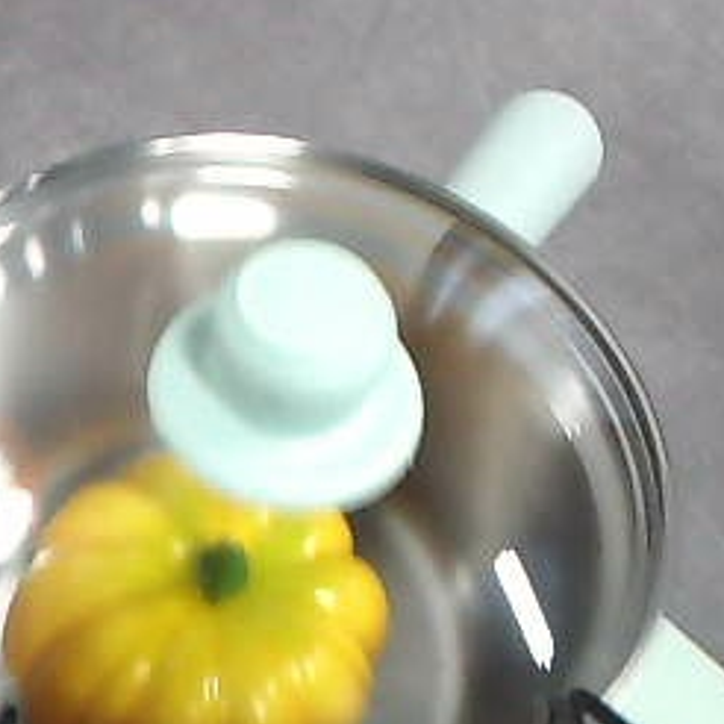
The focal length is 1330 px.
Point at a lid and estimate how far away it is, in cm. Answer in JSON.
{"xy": [254, 422], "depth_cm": 23.1}
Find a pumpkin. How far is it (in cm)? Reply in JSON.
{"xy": [198, 663], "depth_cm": 26.7}
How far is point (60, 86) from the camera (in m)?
0.503
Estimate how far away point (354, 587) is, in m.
0.285
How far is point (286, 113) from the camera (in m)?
0.516
